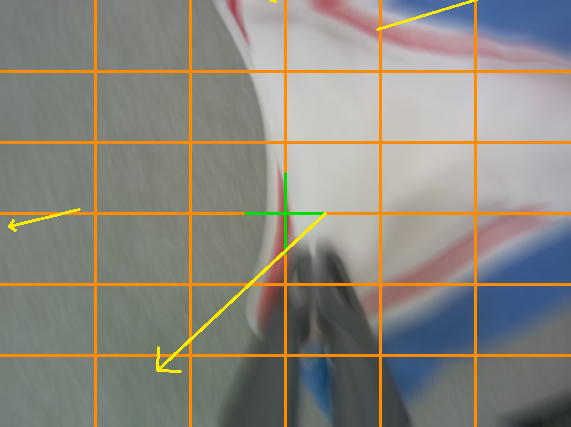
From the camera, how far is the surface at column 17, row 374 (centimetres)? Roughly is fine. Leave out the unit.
13

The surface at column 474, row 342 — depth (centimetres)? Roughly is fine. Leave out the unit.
12

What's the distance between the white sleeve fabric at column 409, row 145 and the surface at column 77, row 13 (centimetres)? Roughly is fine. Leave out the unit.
14

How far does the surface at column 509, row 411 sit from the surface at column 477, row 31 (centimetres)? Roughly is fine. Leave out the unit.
17

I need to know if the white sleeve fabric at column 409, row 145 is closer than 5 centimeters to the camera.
no

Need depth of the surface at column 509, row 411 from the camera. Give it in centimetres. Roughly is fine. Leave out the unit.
13

